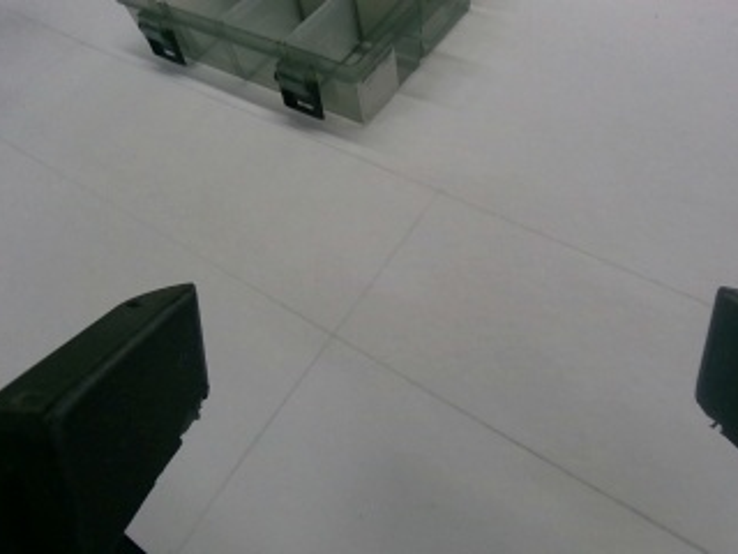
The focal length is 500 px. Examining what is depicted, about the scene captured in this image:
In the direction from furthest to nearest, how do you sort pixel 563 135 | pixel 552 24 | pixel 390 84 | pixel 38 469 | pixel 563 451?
pixel 552 24
pixel 390 84
pixel 563 135
pixel 563 451
pixel 38 469

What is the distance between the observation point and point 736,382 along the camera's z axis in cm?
7.9

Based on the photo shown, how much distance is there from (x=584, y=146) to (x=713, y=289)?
0.10m

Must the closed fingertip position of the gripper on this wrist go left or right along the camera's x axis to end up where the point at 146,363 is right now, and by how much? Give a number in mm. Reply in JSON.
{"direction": "left", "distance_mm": 48}

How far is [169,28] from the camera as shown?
31.9 centimetres

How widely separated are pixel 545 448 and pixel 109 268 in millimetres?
229

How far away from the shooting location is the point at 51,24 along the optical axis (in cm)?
39.6

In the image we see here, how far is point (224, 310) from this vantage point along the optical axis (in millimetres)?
244

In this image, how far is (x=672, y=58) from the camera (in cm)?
27.9

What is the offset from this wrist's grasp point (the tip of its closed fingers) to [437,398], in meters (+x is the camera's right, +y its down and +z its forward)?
(0.012, 0.044, 0.094)

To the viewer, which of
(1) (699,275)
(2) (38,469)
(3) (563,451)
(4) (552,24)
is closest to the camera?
(2) (38,469)

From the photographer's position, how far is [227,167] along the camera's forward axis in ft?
0.96

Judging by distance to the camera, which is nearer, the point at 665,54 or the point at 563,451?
the point at 563,451

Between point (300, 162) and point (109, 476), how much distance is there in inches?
9.27

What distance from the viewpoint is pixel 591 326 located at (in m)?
0.21

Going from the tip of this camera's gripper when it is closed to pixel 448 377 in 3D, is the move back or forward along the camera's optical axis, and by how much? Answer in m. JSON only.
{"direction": "forward", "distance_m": 0.098}

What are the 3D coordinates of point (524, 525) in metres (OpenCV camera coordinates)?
(0.056, 0.090, 0.177)

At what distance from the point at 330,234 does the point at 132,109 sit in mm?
174

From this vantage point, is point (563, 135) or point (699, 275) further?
point (563, 135)

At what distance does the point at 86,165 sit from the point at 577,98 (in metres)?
0.29

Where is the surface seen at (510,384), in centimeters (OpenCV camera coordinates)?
(5.9, 4.4, 20.3)

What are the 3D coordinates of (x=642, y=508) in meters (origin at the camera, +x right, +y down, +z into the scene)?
(0.098, 0.083, 0.173)

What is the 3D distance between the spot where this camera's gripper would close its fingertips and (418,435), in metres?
0.10

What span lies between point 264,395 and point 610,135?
0.22m

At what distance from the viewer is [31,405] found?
58 mm

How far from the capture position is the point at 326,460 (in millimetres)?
201

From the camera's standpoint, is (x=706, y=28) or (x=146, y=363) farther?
(x=706, y=28)
